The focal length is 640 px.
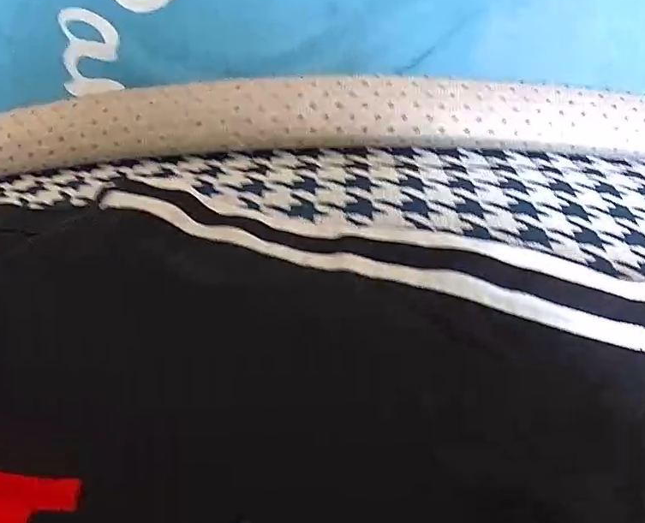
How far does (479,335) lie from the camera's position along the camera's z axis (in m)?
0.216

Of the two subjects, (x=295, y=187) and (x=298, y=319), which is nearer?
(x=298, y=319)

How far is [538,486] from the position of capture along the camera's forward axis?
17.0cm

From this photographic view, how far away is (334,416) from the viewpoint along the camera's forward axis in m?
0.196

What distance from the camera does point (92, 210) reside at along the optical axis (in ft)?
0.918

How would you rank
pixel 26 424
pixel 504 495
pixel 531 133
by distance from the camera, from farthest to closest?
1. pixel 531 133
2. pixel 26 424
3. pixel 504 495

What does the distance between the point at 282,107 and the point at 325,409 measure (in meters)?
0.193

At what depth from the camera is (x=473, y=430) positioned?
188mm

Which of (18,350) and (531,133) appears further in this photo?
(531,133)

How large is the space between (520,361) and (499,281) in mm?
32

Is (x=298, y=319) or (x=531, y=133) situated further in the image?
(x=531, y=133)

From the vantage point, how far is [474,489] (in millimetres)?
172

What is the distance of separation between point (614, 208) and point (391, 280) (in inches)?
5.16

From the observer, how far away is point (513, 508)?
165 mm

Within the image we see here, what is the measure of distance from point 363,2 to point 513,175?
0.422ft

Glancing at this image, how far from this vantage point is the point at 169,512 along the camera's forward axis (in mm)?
173

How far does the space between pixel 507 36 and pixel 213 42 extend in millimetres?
164

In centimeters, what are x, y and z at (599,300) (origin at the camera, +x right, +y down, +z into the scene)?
(9.7, 1.1, 21.1)

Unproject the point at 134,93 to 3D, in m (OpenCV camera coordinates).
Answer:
(-0.106, -0.097, 0.342)

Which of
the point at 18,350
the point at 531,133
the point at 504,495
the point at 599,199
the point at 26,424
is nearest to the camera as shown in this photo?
the point at 504,495

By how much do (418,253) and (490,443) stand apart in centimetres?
8.8

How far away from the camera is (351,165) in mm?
331

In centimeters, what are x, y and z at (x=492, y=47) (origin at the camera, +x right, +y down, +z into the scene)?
(9.3, -12.6, 34.5)
